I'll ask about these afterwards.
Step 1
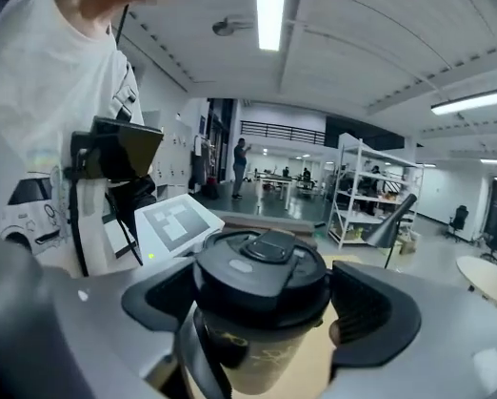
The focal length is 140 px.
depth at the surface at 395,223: 405 mm
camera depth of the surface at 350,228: 2153 mm
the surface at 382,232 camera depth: 426 mm
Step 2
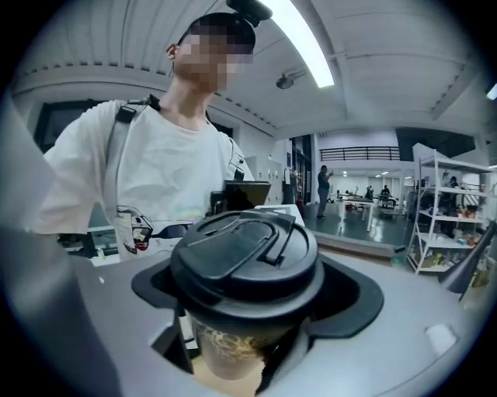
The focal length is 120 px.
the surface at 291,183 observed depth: 3273 mm
